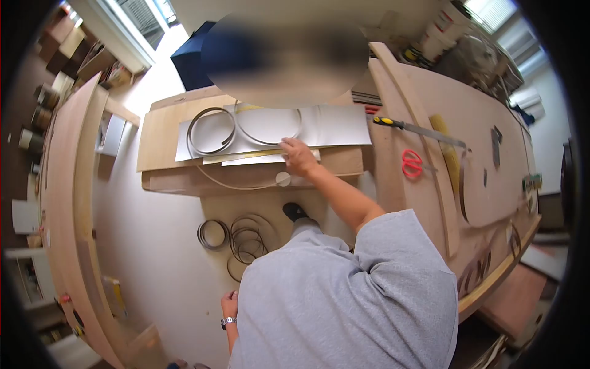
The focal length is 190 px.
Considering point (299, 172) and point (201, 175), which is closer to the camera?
point (299, 172)

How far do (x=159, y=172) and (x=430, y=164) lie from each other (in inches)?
42.29

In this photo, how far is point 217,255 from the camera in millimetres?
1295

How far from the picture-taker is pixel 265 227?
4.270 ft

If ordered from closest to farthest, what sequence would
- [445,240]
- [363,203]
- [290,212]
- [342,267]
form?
1. [342,267]
2. [363,203]
3. [445,240]
4. [290,212]

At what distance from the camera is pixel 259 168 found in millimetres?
679

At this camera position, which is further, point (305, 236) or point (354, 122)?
point (354, 122)

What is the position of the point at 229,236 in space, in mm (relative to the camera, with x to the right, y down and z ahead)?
(-430, 365, 1296)

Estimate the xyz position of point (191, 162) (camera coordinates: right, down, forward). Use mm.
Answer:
(-370, -91, 652)

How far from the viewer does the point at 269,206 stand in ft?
4.32

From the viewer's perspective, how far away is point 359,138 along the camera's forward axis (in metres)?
0.69

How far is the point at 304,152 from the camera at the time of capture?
52.5cm

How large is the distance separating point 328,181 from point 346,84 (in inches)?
22.35

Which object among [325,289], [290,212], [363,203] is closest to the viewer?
[325,289]

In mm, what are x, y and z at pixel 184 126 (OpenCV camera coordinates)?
(-395, -227, 622)

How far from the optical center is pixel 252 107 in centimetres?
69.7

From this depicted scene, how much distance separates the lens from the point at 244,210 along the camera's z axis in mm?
1313

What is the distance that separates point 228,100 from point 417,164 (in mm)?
761

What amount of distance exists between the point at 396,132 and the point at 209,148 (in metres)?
0.67

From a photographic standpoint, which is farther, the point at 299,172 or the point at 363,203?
the point at 299,172

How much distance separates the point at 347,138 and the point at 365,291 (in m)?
0.60

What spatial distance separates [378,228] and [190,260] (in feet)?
4.94

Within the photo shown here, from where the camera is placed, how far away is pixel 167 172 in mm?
671
